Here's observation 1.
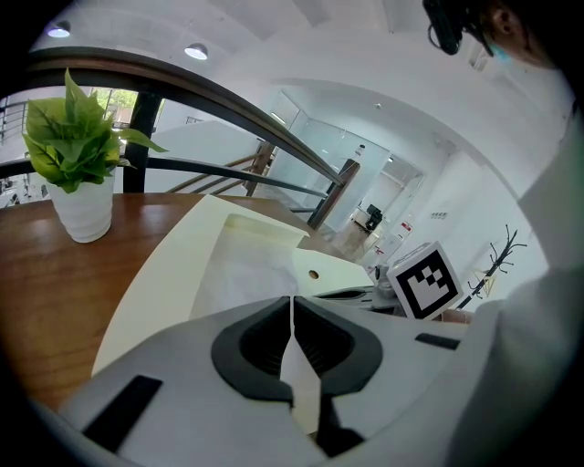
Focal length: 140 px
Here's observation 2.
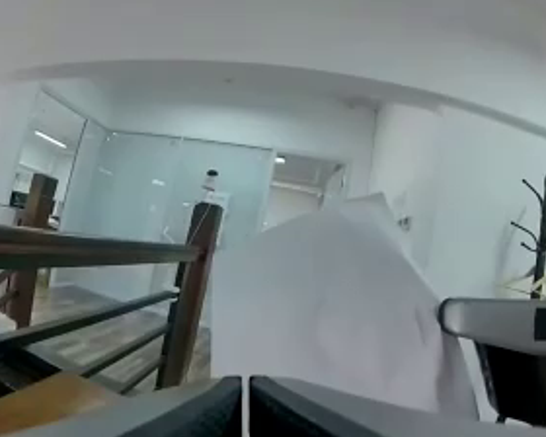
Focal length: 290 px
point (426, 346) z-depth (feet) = 0.6
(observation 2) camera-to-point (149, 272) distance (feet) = 11.3
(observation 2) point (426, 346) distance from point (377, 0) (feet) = 7.4
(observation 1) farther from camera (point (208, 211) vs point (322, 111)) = point (322, 111)
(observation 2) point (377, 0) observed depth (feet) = 5.6
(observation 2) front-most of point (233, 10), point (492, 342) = point (492, 342)
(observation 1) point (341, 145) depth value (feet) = 9.8
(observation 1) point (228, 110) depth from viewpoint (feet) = 0.9
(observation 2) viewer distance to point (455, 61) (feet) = 5.3
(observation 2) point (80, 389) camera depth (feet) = 1.5
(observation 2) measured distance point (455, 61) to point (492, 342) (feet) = 6.8
